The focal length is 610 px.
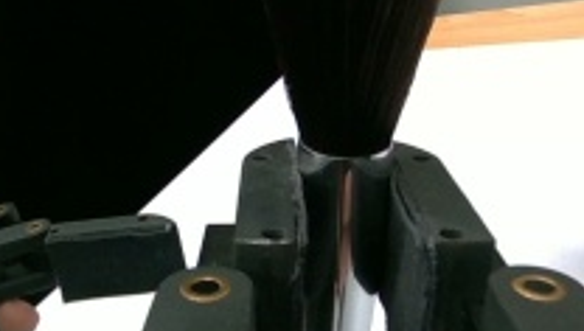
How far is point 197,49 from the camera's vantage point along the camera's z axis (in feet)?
4.886

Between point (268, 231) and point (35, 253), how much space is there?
12.8 cm

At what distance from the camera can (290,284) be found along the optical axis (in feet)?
0.249

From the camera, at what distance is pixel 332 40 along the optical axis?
0.075 m

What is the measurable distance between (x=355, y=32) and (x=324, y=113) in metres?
0.013

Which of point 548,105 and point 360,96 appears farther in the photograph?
point 548,105

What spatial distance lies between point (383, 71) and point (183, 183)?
0.493 metres

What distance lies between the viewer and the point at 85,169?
1294 mm

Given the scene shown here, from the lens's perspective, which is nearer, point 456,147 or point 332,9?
point 332,9

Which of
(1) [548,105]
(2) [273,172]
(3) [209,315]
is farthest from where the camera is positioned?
(1) [548,105]

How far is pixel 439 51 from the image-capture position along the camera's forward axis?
52.5 cm

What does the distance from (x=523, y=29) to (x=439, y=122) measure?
152mm

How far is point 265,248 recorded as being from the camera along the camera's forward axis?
2.94 inches

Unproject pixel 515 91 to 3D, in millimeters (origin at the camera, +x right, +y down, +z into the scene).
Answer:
(156, -52, 427)

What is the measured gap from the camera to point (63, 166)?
1257 millimetres

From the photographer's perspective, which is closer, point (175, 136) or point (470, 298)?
point (470, 298)

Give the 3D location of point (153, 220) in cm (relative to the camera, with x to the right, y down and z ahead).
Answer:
(-4.1, 1.6, 18.0)

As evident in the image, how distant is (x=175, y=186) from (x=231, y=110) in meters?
1.040

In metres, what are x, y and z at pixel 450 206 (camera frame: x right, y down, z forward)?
(0.022, 0.006, 0.085)

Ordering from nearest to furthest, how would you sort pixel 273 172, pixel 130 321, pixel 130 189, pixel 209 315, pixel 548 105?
pixel 209 315
pixel 273 172
pixel 548 105
pixel 130 321
pixel 130 189

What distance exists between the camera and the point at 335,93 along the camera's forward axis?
80 millimetres

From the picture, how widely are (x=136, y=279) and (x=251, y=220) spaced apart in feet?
0.376

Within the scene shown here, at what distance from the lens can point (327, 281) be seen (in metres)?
0.093
